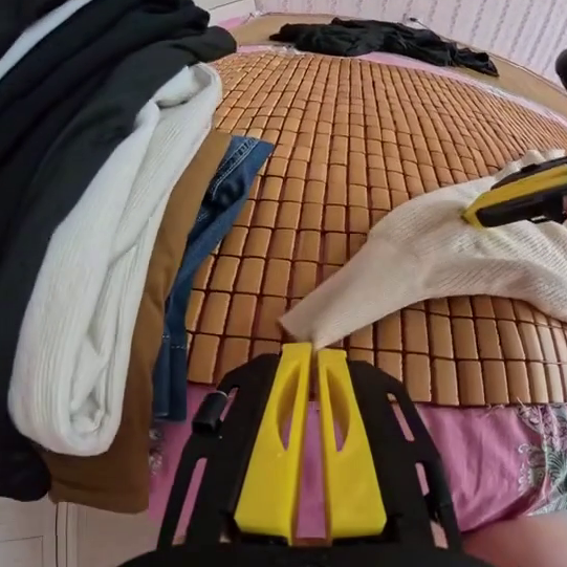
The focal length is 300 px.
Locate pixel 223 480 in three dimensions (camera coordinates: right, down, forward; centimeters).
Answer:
(-1.6, 4.8, 6.2)

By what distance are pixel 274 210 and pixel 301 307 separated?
0.428ft

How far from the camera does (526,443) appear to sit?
17.1 cm

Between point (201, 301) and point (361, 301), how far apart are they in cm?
13.5

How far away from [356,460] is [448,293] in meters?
0.22

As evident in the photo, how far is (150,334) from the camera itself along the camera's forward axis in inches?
7.33

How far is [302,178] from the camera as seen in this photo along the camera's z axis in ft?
1.13

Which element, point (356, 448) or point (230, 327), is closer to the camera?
point (356, 448)

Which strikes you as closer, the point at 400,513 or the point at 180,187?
the point at 400,513

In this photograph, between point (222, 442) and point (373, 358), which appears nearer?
point (222, 442)

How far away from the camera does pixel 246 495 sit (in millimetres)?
58

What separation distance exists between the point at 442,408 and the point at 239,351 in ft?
0.56

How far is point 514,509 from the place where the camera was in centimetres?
14.8

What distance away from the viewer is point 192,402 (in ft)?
0.68

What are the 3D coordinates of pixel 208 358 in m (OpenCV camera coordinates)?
(-0.061, 0.058, 0.225)

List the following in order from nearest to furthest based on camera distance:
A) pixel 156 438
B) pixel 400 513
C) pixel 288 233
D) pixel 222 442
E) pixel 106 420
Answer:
pixel 400 513 → pixel 222 442 → pixel 106 420 → pixel 156 438 → pixel 288 233

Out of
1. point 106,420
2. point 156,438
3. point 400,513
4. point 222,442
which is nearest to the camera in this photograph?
point 400,513

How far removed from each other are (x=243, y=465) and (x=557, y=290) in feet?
1.11

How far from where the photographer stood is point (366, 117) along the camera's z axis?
0.44 metres

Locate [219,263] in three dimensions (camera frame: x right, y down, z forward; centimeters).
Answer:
(-6.0, -2.0, 27.7)

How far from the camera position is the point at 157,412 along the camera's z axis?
0.618 feet

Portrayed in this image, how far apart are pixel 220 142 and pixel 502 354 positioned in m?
0.33

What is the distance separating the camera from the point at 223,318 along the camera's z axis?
0.24m
